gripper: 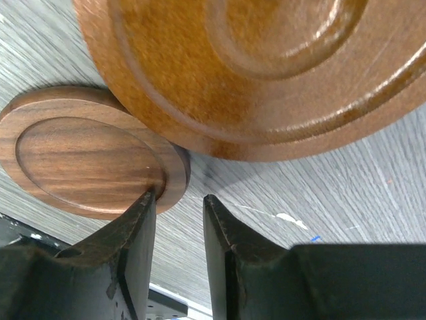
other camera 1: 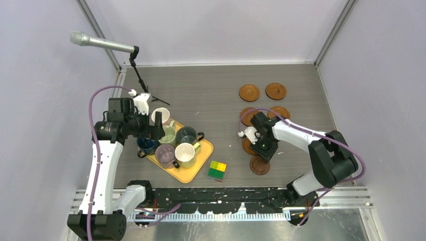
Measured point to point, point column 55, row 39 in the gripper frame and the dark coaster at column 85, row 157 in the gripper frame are 5.2 cm apart.
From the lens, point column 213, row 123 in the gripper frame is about 10.4 cm away.
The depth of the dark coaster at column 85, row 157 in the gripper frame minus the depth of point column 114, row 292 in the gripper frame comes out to 6.5 cm.
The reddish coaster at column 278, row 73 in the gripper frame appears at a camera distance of 9.2 cm.
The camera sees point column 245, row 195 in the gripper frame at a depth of 15.7 cm.
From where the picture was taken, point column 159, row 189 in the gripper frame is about 14.3 cm away.
